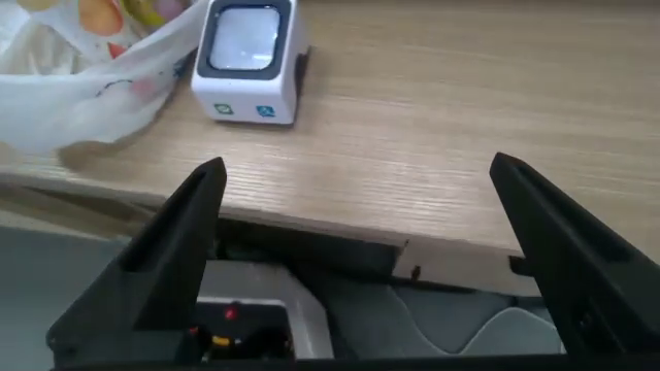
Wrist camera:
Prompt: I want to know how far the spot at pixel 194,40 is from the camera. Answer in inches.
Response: 12.9

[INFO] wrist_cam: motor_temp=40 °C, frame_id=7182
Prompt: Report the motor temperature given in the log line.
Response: The log line gives a motor temperature of 40 °C.

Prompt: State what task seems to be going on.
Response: A gripper with open jaws seems to be working at a counter, though the exact task isn't clear.

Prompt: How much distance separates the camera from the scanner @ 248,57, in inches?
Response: 11.6

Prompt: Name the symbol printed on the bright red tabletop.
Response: The tabletop is light wood-toned, not red.

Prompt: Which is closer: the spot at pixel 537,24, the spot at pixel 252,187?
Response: spot at pixel 252,187

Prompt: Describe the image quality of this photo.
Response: Slightly blurry and soft, with dull indoor light.

